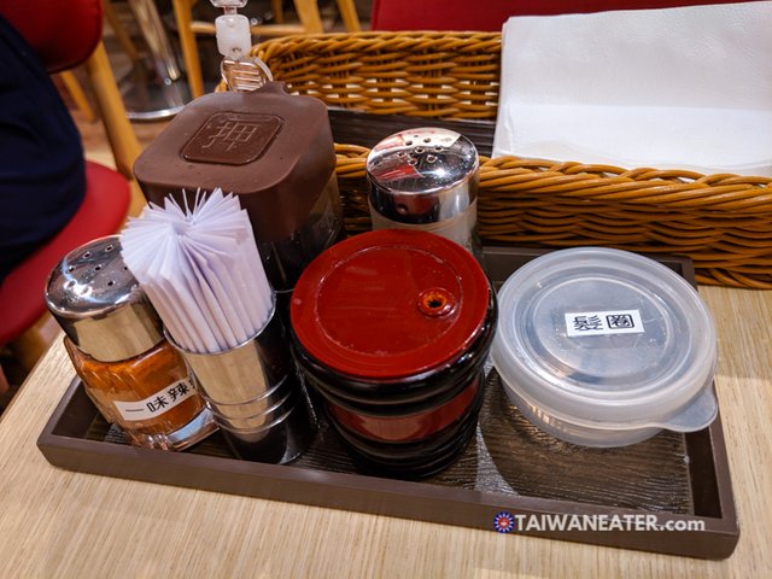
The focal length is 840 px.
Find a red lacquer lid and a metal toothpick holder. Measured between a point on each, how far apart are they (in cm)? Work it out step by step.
Red lacquer lid: at (390, 304), depth ≈ 34.0 cm
Metal toothpick holder: at (257, 396), depth ≈ 35.7 cm
Offset across the image ≈ 6.8 cm
Depth offset = 35.7 − 34.0 = 1.7 cm
Distance = √(offset across the image² + depth offset²) = √(6.8² + 1.7²) = 7.0 cm
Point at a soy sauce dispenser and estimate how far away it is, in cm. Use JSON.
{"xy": [255, 169], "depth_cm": 34.1}
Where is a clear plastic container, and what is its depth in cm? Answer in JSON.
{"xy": [604, 346], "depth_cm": 36.6}
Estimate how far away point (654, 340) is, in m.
0.37
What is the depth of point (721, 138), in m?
0.48
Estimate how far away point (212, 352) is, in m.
0.33
